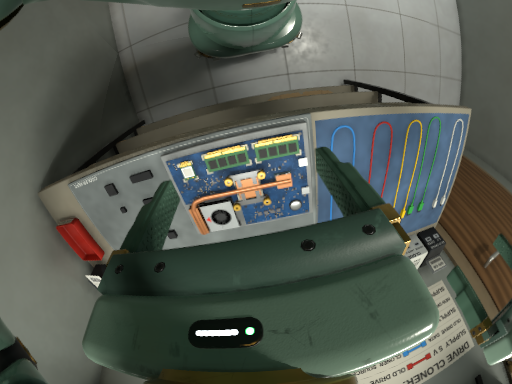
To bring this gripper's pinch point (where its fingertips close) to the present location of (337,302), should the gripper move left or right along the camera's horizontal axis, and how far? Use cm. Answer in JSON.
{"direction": "right", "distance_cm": 2.9}

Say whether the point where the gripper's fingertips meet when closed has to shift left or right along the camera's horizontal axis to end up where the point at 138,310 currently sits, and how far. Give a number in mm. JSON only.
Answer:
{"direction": "left", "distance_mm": 26}

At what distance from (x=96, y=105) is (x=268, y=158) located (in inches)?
34.06

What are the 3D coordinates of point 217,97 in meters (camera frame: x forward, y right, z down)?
(1.003, -0.206, -0.507)

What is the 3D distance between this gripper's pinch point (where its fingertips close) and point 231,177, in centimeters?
18.5

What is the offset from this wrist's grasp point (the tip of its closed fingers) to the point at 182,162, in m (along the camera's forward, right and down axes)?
(0.167, -0.111, -0.035)

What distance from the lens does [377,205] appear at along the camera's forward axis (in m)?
0.08

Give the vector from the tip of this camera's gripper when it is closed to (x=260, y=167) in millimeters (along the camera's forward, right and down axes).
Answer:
(185, 17, -27)

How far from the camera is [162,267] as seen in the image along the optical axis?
0.06 meters

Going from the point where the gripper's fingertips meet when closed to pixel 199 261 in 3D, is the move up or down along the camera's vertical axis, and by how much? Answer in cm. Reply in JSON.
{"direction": "down", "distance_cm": 3.6}

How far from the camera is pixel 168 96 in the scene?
97.1 centimetres

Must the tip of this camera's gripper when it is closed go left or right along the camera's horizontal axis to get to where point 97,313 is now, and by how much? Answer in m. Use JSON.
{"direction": "left", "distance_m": 0.045}

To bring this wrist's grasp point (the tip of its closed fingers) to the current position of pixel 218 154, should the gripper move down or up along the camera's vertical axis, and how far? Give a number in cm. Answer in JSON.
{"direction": "up", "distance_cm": 4.6}

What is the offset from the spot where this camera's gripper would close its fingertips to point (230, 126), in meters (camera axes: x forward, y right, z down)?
(0.167, -0.032, -0.093)

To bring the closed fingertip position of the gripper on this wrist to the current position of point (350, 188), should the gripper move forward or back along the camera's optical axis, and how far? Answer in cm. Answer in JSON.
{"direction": "back", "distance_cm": 5.5}

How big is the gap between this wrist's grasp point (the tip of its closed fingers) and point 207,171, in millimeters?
193

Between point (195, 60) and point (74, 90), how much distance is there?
2.017 feet

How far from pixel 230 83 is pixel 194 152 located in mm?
820

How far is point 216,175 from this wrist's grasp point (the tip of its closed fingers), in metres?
0.20

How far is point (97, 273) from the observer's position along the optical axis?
1.599 ft
